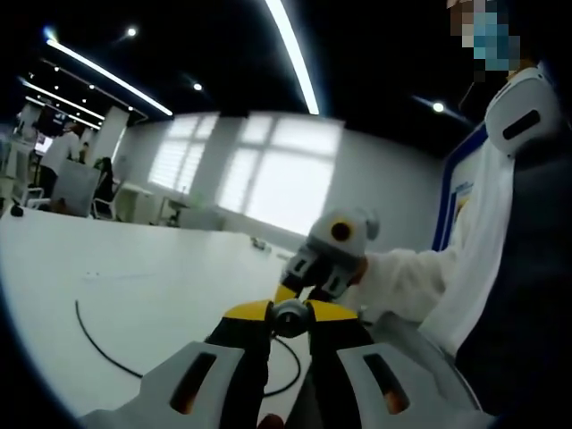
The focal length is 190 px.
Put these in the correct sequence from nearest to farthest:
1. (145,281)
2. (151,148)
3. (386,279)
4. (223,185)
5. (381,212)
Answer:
(386,279) → (145,281) → (381,212) → (223,185) → (151,148)

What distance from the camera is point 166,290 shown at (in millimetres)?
465

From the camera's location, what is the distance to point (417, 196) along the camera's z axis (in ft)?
7.047

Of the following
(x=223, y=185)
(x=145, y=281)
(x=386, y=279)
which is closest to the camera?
(x=386, y=279)

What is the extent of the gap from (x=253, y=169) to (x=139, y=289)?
8.295ft

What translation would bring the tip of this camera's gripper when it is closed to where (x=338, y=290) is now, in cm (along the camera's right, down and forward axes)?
(5.4, 2.7, 8.7)

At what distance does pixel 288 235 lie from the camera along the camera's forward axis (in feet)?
8.394

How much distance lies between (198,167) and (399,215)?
128.40 inches

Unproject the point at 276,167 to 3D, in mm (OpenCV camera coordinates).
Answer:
(-172, -698, 2673)

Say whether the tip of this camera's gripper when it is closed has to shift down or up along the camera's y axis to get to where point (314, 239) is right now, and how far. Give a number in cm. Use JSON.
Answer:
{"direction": "up", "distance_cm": 2.9}

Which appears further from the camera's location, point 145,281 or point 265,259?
point 265,259

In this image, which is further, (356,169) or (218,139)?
(218,139)

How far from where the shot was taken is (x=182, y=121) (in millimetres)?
3266

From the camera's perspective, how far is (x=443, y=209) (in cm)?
187.6

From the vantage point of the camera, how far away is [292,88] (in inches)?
90.46

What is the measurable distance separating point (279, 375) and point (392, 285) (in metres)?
0.299

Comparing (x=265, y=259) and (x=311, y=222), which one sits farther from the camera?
(x=311, y=222)

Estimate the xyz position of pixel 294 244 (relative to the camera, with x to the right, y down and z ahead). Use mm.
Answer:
(80, 382, 2529)

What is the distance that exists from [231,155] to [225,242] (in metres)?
1.902

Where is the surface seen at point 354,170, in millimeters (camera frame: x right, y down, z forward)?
(889, -617, 2403)

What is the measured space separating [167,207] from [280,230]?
2101mm

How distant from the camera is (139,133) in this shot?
3704mm

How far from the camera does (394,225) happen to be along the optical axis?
2211 mm

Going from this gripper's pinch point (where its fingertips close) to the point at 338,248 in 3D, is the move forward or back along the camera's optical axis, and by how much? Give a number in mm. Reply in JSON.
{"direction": "forward", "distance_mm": 115}

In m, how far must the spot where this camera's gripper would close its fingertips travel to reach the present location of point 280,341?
0.428

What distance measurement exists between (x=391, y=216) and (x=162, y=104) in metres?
4.603

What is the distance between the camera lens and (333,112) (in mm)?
2505
